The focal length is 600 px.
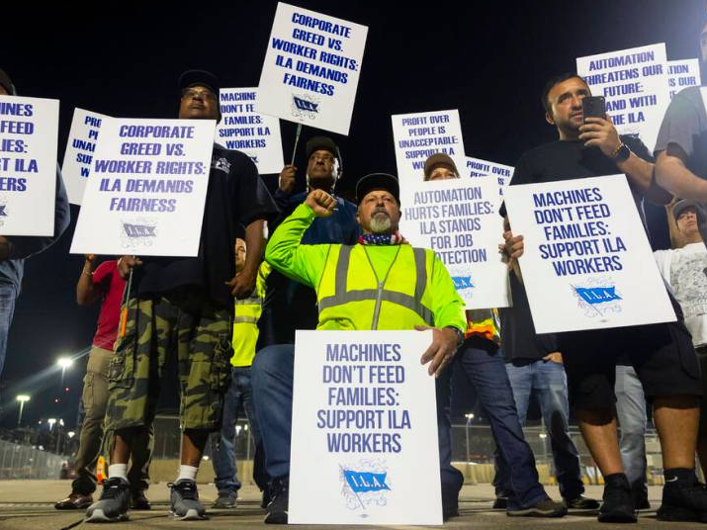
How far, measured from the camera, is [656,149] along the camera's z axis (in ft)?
10.1

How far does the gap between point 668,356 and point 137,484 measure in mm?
3773

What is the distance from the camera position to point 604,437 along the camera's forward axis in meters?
2.94

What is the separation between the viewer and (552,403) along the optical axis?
187 inches

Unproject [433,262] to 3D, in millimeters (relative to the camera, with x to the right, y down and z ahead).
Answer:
(442, -14, 3294)

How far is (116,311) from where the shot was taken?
207 inches

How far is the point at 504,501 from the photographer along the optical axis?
472 cm

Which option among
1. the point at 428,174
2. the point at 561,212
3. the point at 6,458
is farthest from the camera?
the point at 6,458

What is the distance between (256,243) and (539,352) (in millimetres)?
2099

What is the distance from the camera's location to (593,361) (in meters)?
3.00

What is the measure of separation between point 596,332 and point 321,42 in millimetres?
4148

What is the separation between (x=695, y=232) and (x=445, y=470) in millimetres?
3137

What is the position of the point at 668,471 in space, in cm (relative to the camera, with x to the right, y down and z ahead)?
(145, 95, 273)

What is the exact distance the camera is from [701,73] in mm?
3158

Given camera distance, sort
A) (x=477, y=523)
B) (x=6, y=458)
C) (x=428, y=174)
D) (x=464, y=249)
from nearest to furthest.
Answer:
(x=477, y=523) → (x=464, y=249) → (x=428, y=174) → (x=6, y=458)

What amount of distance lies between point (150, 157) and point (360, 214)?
49.4 inches

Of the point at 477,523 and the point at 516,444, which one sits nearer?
the point at 477,523

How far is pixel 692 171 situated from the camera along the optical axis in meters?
2.92

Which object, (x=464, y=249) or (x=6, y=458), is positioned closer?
(x=464, y=249)

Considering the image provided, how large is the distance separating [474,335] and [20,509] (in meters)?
3.32

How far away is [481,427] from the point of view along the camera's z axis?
16773 mm

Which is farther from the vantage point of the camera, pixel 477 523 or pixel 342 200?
pixel 342 200

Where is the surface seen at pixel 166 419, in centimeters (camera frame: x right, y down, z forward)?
(-530, 439, 1695)
